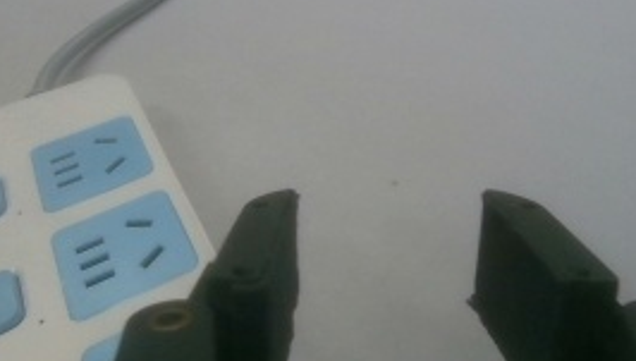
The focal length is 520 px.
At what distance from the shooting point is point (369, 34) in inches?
10.29

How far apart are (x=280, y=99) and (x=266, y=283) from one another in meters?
0.167

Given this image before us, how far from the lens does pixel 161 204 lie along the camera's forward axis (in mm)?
154

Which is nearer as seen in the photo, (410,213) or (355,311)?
(355,311)

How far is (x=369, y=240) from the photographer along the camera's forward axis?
0.176 metres

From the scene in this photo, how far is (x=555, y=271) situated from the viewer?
7.1 cm

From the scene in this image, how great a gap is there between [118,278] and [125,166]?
43 mm

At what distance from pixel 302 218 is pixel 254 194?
0.022m

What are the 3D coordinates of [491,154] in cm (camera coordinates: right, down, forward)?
(6.8, -1.0, 20.0)

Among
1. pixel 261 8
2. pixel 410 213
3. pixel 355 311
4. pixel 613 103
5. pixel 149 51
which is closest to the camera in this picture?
pixel 355 311

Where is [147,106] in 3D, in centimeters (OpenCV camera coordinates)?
(-7.5, -3.2, 23.3)

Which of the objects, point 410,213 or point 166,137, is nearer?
point 410,213

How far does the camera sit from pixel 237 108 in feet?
0.747

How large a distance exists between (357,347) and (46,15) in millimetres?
253

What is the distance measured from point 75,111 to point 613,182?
0.646 ft

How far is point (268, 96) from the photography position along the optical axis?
9.15 inches

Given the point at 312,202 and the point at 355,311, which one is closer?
the point at 355,311

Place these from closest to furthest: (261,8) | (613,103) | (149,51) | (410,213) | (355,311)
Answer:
(355,311) < (410,213) < (613,103) < (149,51) < (261,8)

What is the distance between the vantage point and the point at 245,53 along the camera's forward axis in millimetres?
257

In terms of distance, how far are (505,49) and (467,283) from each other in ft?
0.442

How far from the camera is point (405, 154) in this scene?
20.3 centimetres

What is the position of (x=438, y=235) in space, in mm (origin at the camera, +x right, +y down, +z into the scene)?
(41, 19, 175)

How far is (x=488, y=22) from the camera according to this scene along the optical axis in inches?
10.35
